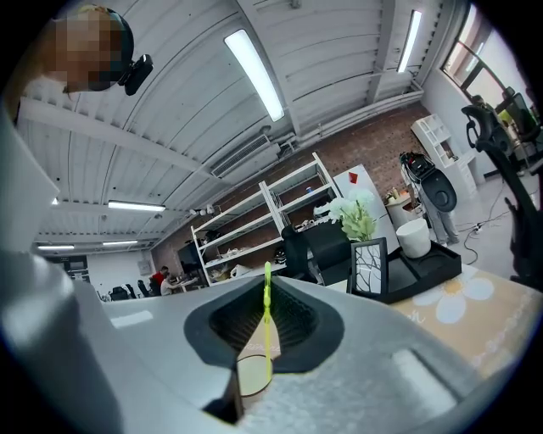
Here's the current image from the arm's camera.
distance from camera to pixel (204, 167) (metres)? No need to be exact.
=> 2.31
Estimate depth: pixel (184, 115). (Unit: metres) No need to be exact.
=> 1.27
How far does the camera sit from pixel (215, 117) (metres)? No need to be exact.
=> 1.52
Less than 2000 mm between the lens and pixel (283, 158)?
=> Nope
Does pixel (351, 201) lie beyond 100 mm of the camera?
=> Yep
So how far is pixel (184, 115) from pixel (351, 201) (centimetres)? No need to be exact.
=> 208
